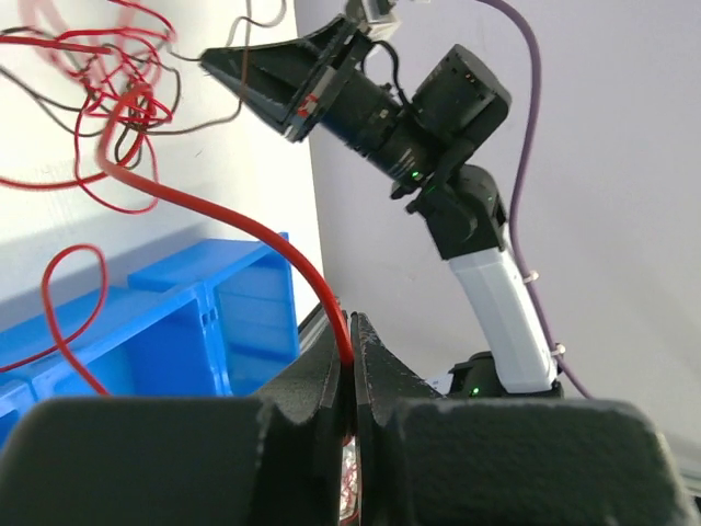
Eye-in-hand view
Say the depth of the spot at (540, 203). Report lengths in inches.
28.0 inches
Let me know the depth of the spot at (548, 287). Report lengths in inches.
30.1 inches
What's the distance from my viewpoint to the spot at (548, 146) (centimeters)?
67.3 centimeters
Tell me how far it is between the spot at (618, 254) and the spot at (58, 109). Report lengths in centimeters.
77.0 centimeters
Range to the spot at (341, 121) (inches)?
14.1 inches
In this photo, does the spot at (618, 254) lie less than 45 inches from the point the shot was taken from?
yes
